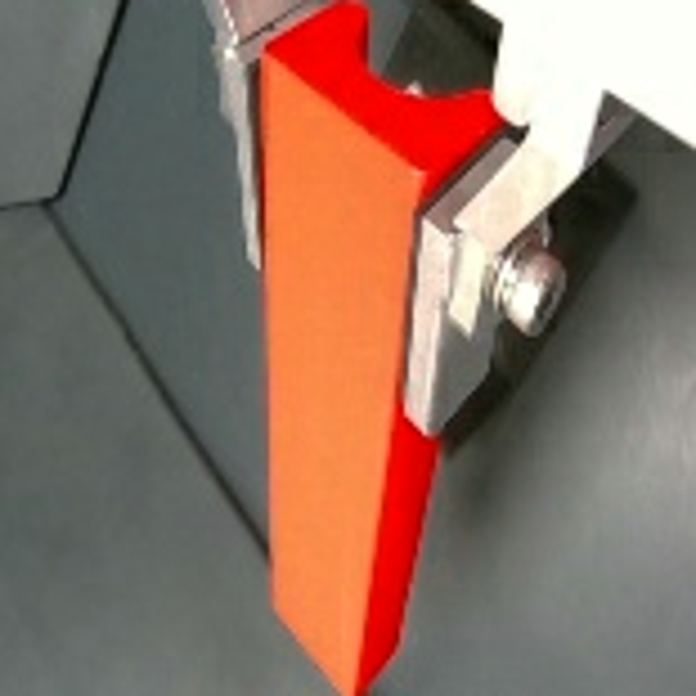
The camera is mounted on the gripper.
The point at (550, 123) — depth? 0.098 m.
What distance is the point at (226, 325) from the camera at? 0.406 m.
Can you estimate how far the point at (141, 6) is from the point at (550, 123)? 0.387 m.
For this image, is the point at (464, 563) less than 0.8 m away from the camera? Yes.
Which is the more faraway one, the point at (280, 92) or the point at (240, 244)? The point at (240, 244).
